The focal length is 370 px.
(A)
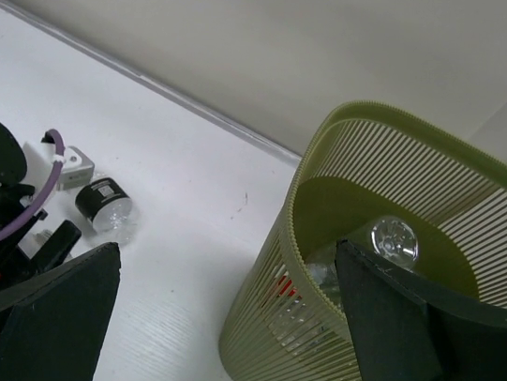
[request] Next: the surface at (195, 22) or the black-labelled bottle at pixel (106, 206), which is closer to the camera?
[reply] Of the surface at (195, 22) and the black-labelled bottle at pixel (106, 206), the camera is closer to the black-labelled bottle at pixel (106, 206).
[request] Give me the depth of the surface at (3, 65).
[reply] The surface at (3, 65) appears at a camera distance of 62.9 centimeters.
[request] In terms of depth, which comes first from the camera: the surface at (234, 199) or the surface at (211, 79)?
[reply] Between the surface at (234, 199) and the surface at (211, 79), the one more in the foreground is the surface at (234, 199).
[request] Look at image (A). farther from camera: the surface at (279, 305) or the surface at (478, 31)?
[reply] Of the surface at (279, 305) and the surface at (478, 31), the one farther from the camera is the surface at (478, 31).
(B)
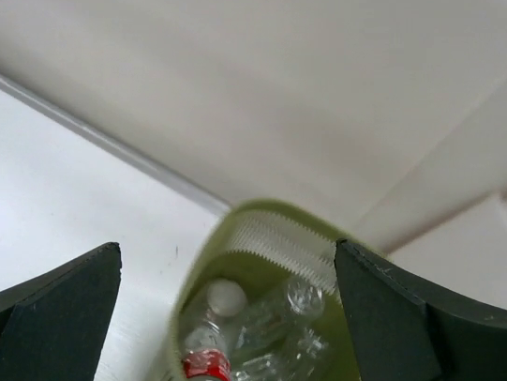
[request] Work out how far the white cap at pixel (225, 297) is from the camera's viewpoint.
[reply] Looking through the camera, the white cap at pixel (225, 297) is about 46.7 centimeters away.
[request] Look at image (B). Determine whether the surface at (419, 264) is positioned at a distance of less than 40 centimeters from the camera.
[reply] No.
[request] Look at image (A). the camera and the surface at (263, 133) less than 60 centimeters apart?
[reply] No.
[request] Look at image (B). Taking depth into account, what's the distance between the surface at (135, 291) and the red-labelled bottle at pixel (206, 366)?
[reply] Between the surface at (135, 291) and the red-labelled bottle at pixel (206, 366), the distance is 21.8 centimeters.
